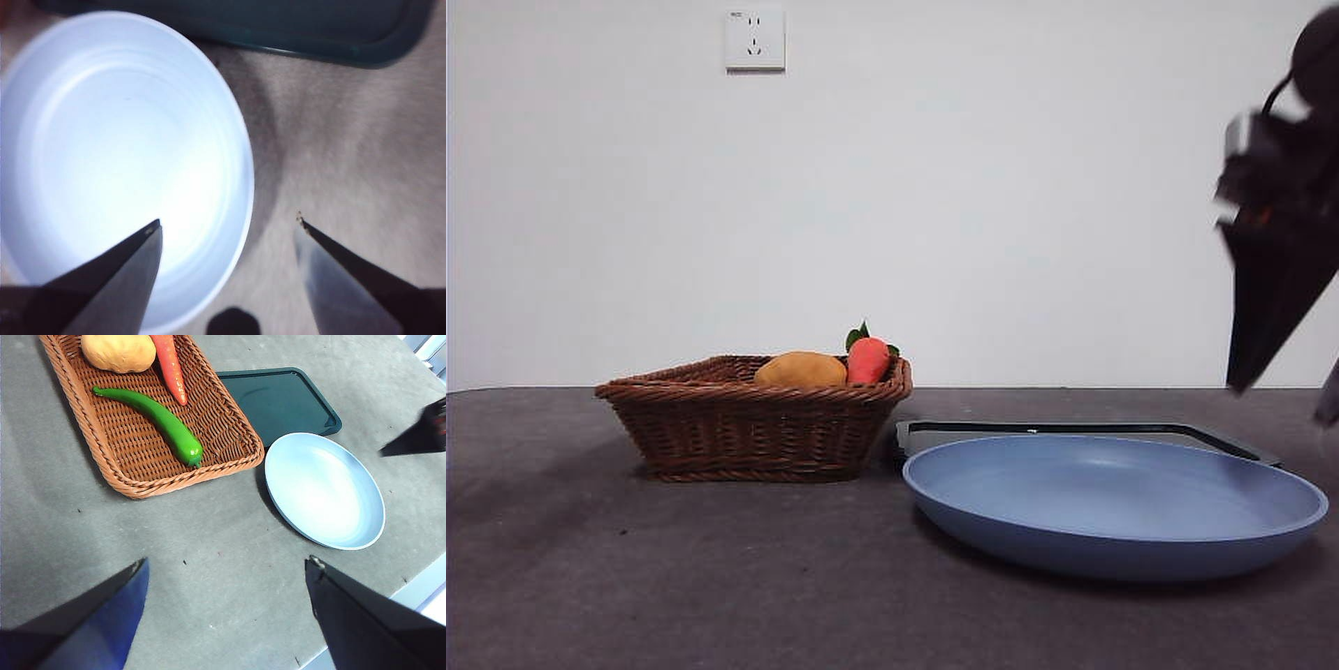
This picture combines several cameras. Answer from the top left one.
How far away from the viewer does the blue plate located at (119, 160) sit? About 218 millimetres.
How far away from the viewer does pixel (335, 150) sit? About 176 millimetres.
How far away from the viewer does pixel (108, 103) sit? About 217 millimetres.
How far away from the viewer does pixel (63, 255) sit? About 224 millimetres.
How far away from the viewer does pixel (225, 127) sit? About 186 millimetres.
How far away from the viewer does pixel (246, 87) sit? About 190 millimetres.
